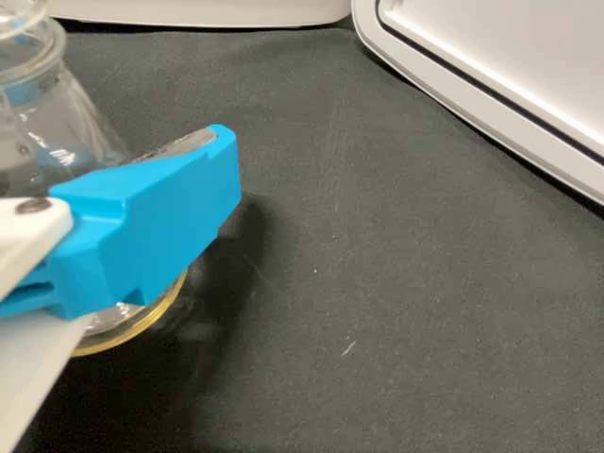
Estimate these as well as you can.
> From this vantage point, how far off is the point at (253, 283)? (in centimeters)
19.4
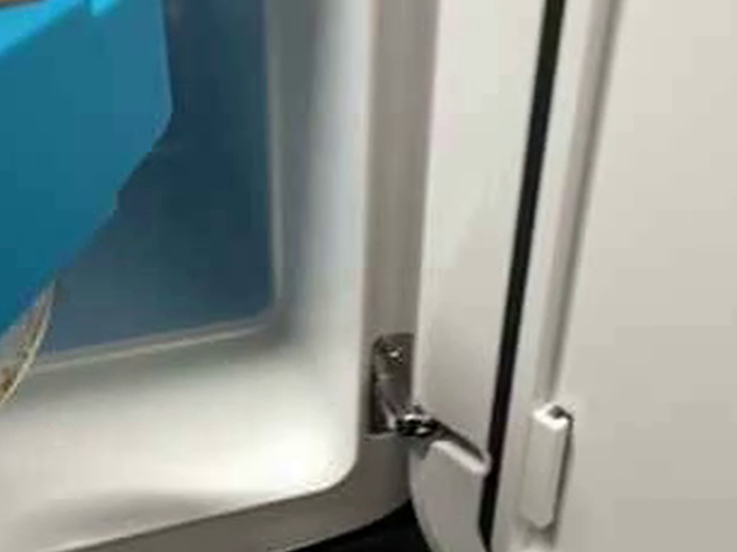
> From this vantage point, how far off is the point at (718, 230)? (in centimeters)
20.6
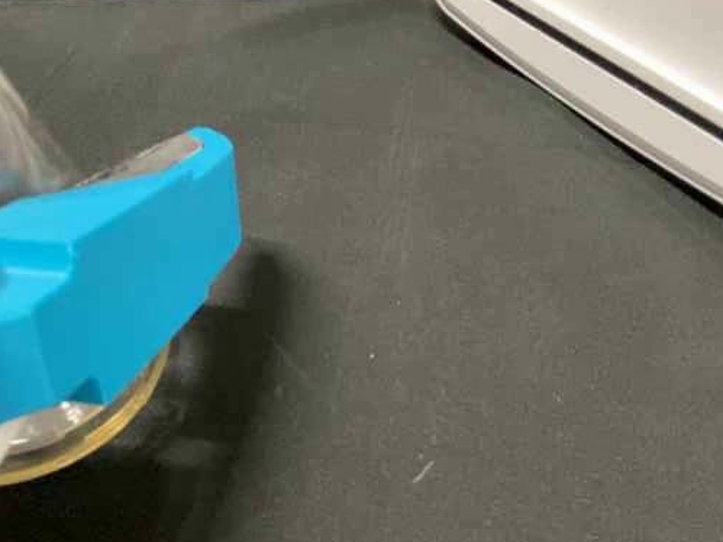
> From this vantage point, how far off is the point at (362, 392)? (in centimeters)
19.4
